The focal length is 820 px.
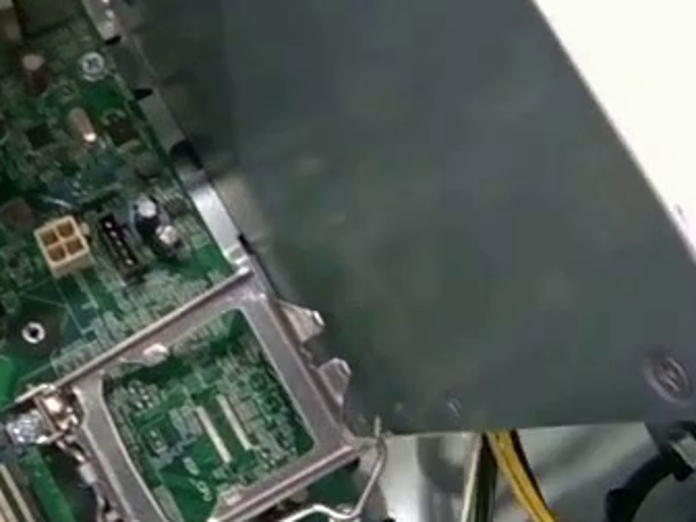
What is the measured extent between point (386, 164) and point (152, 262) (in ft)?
0.32

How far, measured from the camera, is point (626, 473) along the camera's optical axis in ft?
0.77

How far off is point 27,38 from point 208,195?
0.06 metres

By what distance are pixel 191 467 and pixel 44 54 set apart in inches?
4.39

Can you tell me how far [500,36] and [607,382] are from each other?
43mm

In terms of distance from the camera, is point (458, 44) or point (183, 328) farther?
point (183, 328)

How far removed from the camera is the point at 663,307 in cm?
8.3

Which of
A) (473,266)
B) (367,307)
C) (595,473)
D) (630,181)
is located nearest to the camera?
(630,181)

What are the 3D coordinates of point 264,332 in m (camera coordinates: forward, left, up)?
(0.180, 0.019, -0.016)

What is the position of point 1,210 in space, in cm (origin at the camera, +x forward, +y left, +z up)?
(19.3, 8.3, 1.2)

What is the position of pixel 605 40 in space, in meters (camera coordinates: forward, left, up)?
(0.079, -0.024, 0.021)

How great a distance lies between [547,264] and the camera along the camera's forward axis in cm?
9.8

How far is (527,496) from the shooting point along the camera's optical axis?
0.614 feet

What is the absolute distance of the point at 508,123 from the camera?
0.299ft

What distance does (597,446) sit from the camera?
9.23 inches

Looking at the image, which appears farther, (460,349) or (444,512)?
(444,512)

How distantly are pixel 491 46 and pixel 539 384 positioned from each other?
0.05 meters

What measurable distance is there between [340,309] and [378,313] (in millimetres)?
20

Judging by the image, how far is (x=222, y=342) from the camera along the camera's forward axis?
203mm

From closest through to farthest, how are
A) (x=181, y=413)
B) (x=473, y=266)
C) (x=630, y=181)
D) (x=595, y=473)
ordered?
(x=630, y=181) < (x=473, y=266) < (x=181, y=413) < (x=595, y=473)

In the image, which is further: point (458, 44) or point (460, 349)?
point (460, 349)

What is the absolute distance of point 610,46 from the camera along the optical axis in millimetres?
79

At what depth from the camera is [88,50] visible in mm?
212
